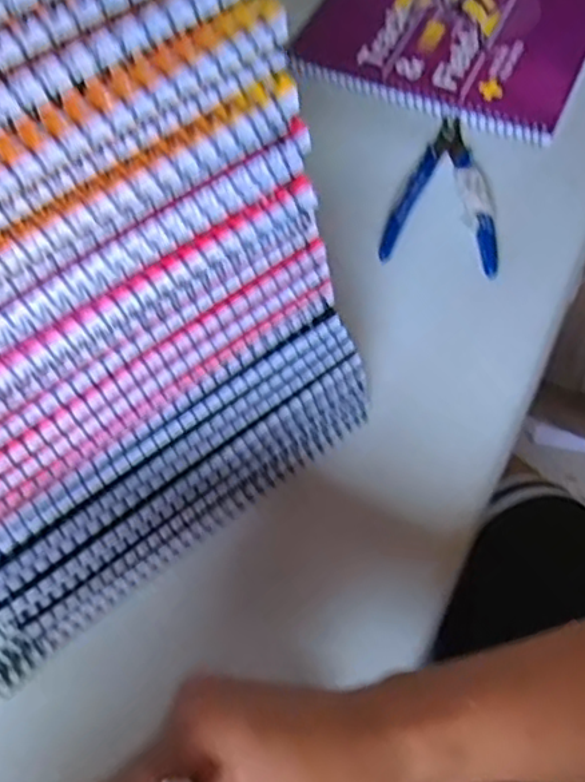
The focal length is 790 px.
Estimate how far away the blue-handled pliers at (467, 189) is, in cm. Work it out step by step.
Edge pixels: (444, 118), (493, 277)
Real size across the view ≈ 10.3 cm
Size in pixels = √((493 − 444)² + (277 − 118)²) = 166 px
Depth = focal length × real size / size in pixels = 790 × 10.3 / 166 = 49.0 cm
